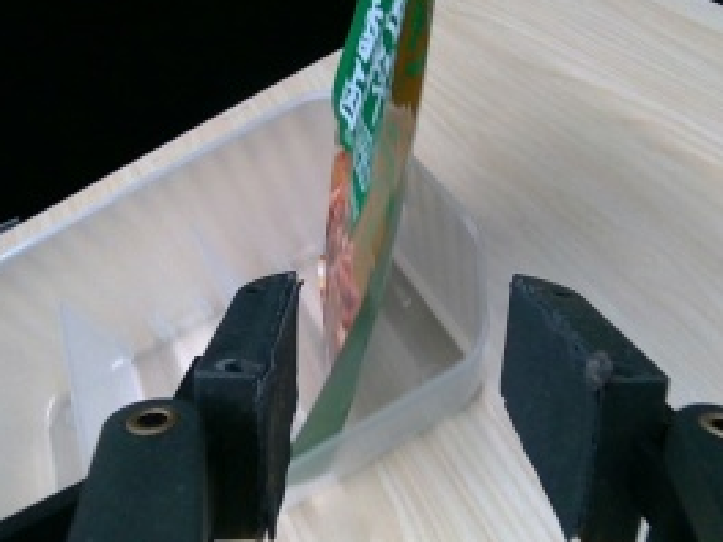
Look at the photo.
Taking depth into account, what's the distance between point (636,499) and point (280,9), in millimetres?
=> 945 millimetres
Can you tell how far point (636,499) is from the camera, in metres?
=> 0.073 metres
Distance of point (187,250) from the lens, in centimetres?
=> 30.7 centimetres
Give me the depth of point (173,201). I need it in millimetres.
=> 287 millimetres
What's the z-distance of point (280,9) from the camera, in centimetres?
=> 90.2 centimetres
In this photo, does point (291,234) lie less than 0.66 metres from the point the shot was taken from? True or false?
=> True
